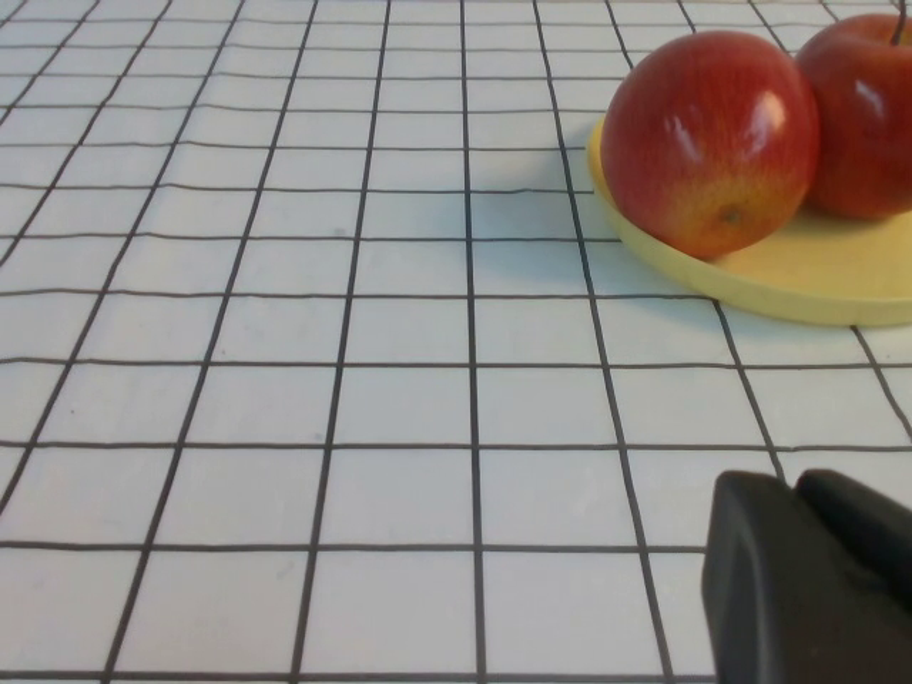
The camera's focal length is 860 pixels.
- At what distance from the camera does the apple at pixel (710, 128) appear?
- roughly 30.7cm
- Tell me how wide the apple at pixel (710, 128) is.
- roughly 7.9cm
- For this image, determine the depth of the yellow plate.
- roughly 34.7cm
